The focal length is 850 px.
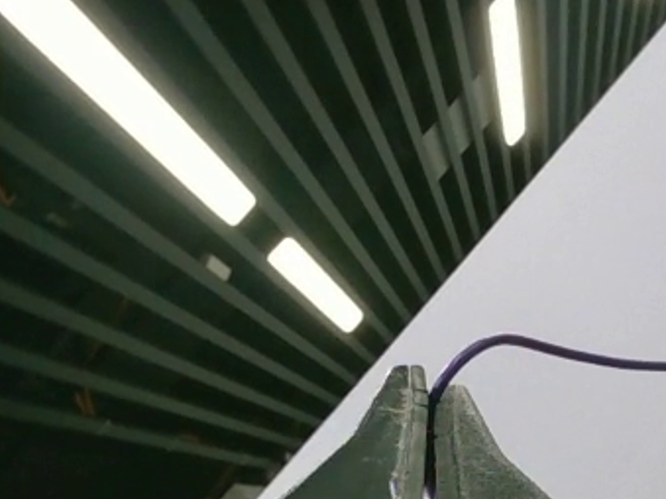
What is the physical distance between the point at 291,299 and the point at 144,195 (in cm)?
106.2

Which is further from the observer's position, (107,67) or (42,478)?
(42,478)

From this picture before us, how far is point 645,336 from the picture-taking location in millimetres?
693

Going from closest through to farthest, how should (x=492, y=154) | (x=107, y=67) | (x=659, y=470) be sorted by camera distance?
(x=659, y=470)
(x=107, y=67)
(x=492, y=154)

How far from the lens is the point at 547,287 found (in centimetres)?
72.8

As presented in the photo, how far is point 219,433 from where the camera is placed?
141.73 inches

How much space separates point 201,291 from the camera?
9.340 feet

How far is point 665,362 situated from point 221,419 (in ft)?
9.84

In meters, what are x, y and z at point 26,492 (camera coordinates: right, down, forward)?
(-0.965, 0.776, 2.797)

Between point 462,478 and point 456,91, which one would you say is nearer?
point 462,478

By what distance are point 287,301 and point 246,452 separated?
3.193 ft

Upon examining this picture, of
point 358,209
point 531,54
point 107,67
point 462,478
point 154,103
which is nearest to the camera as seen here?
point 462,478

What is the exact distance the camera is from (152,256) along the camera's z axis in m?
2.55

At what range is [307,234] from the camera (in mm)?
3097

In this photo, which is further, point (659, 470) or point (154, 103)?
point (154, 103)

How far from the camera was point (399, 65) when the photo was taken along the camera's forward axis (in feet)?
9.44

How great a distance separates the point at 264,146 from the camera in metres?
2.60

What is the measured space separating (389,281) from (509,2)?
4.500ft

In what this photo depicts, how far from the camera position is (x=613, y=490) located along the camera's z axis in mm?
661

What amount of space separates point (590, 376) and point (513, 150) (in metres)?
3.43

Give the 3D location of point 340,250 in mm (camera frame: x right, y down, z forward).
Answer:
(42, 7, 3376)

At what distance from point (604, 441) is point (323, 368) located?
3.29 metres

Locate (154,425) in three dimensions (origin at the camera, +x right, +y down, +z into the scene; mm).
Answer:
(-639, 643, 3161)
